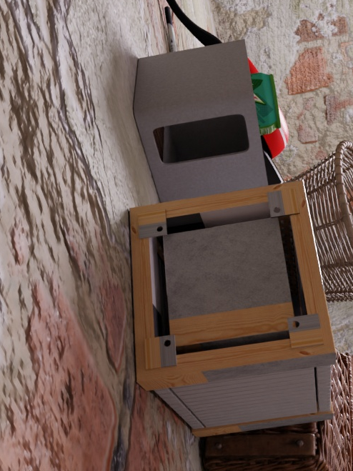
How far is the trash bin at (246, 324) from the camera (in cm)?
60.1
